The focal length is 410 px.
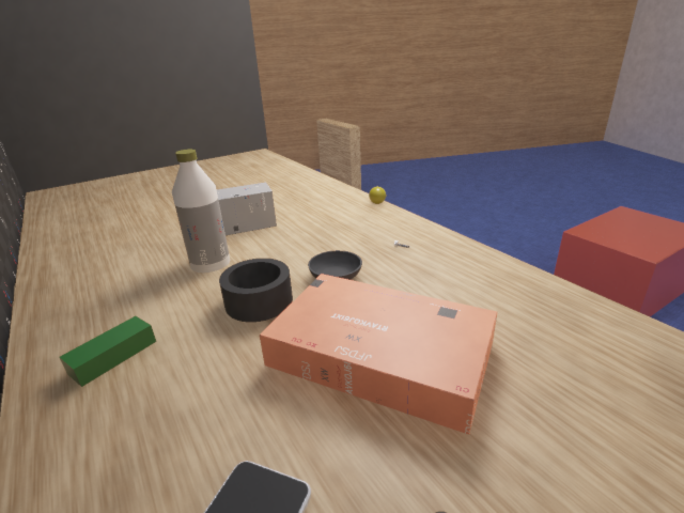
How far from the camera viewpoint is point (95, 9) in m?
1.101

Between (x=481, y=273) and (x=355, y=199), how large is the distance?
415 mm

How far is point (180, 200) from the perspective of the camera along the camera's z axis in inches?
25.79

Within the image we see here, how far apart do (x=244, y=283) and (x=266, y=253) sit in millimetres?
131

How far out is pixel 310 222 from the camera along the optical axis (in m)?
0.885

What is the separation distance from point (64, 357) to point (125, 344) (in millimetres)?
65

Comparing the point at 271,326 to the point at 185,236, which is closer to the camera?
the point at 271,326

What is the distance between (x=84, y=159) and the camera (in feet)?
3.987

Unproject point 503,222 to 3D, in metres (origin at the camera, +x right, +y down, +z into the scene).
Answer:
(1.074, -0.223, 2.745)

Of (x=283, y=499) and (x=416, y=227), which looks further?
(x=416, y=227)

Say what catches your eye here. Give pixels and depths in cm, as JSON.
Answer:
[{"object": "bottle", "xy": [199, 216], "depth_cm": 66.7}, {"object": "box", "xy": [247, 208], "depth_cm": 83.8}, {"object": "bowl", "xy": [336, 264], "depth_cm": 70.5}]

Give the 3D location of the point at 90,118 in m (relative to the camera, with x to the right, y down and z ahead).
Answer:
(-0.720, -0.396, 1.184)

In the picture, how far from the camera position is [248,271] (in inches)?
25.26

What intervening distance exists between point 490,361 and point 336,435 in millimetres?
206

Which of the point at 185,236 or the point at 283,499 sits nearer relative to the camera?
the point at 283,499

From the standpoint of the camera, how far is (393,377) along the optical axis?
415 millimetres

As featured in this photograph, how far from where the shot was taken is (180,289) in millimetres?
671

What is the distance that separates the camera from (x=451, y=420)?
40.6cm
